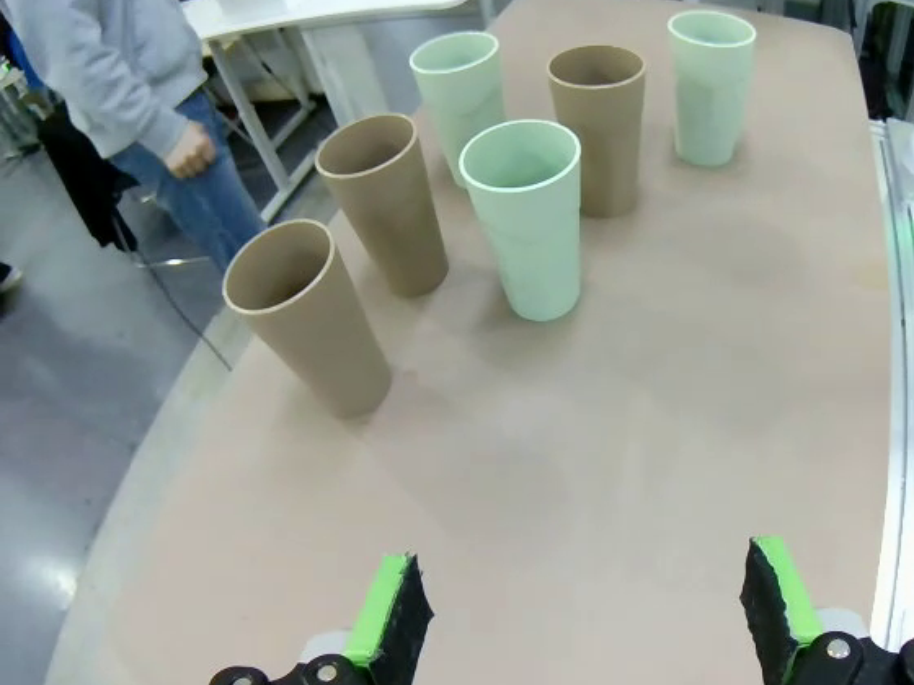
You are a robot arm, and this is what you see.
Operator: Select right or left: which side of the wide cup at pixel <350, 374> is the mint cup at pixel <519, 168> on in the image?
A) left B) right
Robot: B)
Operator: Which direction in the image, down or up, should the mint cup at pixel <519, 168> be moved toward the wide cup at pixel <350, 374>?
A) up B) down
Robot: B)
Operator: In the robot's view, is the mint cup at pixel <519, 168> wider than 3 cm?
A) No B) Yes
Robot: B)
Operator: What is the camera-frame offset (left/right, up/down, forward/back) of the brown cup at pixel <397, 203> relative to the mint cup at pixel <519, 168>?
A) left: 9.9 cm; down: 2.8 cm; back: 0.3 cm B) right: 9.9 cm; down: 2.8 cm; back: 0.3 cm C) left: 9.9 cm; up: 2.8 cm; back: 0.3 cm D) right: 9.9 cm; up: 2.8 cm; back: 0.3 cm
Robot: A)
